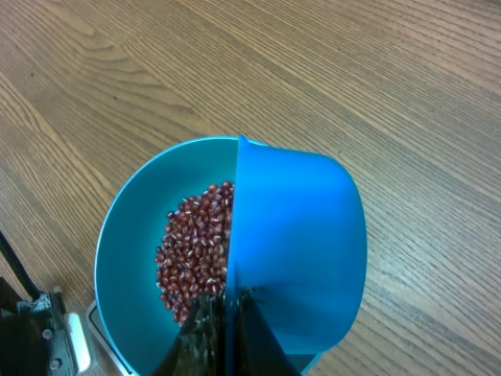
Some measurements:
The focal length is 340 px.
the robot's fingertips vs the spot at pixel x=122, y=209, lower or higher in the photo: lower
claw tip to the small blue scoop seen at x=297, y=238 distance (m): 0.03
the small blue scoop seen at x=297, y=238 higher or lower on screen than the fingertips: higher
